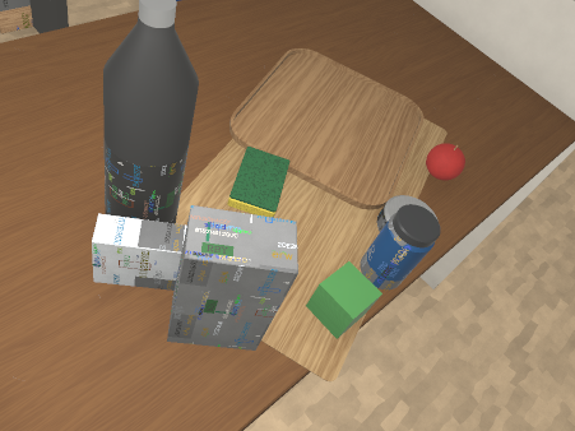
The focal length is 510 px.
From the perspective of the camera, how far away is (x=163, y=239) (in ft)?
1.81

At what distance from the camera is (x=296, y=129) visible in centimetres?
84.0

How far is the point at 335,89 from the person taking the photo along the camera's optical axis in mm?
933

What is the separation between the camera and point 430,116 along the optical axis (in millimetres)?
968

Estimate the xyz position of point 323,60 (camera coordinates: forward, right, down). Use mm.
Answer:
(976, 67, -293)

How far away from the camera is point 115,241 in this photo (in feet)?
1.75

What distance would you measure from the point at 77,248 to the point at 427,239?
1.373 ft

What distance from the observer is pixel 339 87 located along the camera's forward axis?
0.94 m

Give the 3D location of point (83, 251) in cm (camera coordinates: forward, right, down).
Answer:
(61.0, -24.6, 4.4)

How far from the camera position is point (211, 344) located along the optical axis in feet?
1.90

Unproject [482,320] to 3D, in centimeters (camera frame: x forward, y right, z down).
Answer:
(157.3, 59.0, 31.9)

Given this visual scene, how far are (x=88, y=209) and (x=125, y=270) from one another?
0.411ft

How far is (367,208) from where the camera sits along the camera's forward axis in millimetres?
776

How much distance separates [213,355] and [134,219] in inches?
6.92

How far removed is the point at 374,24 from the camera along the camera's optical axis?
3.666 feet
